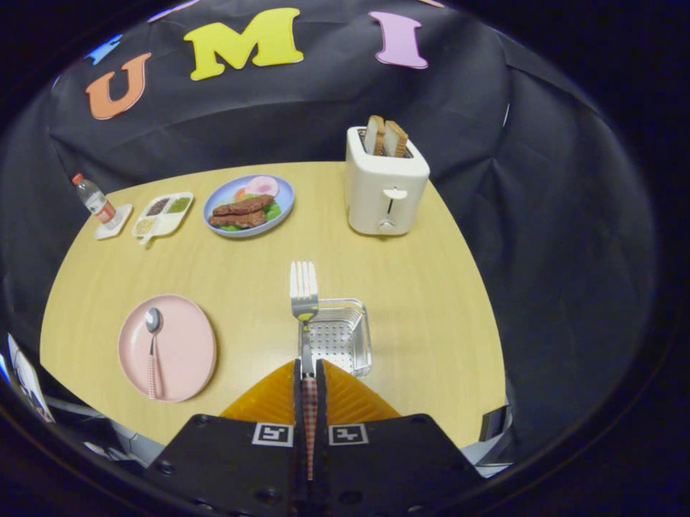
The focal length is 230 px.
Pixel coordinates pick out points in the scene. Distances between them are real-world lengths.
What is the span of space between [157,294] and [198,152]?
1.952 feet

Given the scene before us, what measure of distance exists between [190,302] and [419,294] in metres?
0.38

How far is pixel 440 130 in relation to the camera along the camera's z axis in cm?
63.2

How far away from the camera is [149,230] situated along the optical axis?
0.40m

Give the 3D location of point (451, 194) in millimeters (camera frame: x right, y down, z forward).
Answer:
(447, -301, 850)

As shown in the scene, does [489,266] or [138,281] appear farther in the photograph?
[489,266]

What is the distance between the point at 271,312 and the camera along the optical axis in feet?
1.12

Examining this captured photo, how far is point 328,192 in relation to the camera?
0.54m

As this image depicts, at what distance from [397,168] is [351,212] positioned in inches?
5.42

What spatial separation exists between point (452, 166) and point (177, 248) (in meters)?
0.94

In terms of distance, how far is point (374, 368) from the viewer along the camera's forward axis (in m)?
0.30

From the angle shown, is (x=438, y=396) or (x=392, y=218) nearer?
(x=438, y=396)

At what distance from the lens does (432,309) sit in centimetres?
36.5

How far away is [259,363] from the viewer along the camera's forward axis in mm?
287

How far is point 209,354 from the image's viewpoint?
272 millimetres

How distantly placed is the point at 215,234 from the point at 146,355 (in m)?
0.32

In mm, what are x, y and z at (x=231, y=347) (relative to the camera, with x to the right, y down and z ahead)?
(-168, 156, 297)

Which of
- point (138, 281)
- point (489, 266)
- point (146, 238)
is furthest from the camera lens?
point (489, 266)

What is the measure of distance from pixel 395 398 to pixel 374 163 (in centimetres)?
40.3

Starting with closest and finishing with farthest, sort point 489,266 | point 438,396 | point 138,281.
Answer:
point 438,396
point 138,281
point 489,266

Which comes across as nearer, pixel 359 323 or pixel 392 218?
pixel 359 323

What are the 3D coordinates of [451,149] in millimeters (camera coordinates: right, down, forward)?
(404, -455, 696)

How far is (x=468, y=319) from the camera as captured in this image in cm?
35.4
